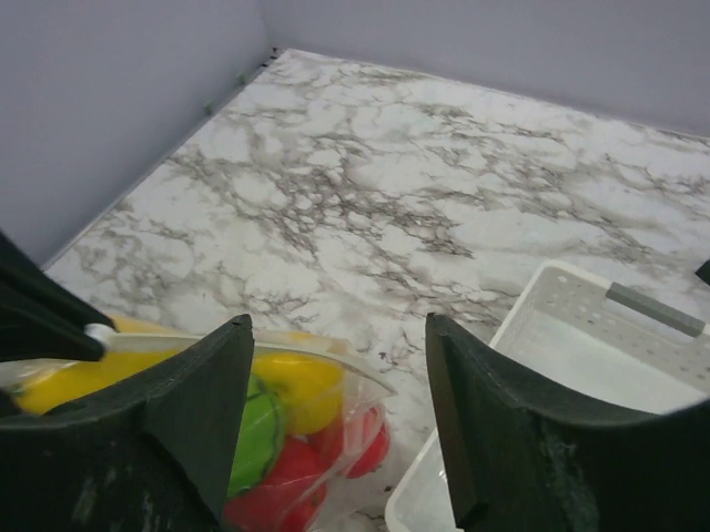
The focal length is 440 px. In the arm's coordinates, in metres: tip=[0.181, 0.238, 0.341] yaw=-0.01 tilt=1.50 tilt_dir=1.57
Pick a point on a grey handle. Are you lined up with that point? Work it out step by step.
Grey handle: pixel (622, 294)
Going straight down, the gripper lands at: (400, 472)
Error right in the picture ≈ 0.218 m
Error up in the picture ≈ 0.145 m
Picture right, in the arm's axes = (cos(yaw), sin(yaw)) = (cos(-0.01), sin(-0.01)) = (1.000, -0.010)
Picture up, in the arm's axes = (-sin(yaw), cos(yaw)) = (0.010, 1.000)
Move = error right × picture right + error up × picture up = 0.218 × (1.000, -0.010) + 0.145 × (0.010, 1.000) = (0.219, 0.143) m
New position = tip + move = (0.181, 0.238) + (0.219, 0.143) = (0.400, 0.381) m
Length of the move = √(0.219² + 0.143²) = 0.262 m
Lined up (within 0.02 m)? 0.262 ≥ 0.02, so no
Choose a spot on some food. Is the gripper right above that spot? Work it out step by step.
Food: pixel (306, 382)
Going straight down, the gripper lands at: (400, 472)
Error right in the picture ≈ -0.053 m
Error up in the picture ≈ 0.040 m
Picture right, in the arm's axes = (cos(yaw), sin(yaw)) = (cos(-0.01), sin(-0.01)) = (1.000, -0.010)
Picture up, in the arm's axes = (-sin(yaw), cos(yaw)) = (0.010, 1.000)
Move = error right × picture right + error up × picture up = -0.053 × (1.000, -0.010) + 0.040 × (0.010, 1.000) = (-0.053, 0.041) m
New position = tip + move = (0.181, 0.238) + (-0.053, 0.041) = (0.128, 0.279) m
Length of the move = √((-0.053)² + 0.041²) = 0.067 m
Lined up (within 0.02 m)? 0.067 ≥ 0.02, so no
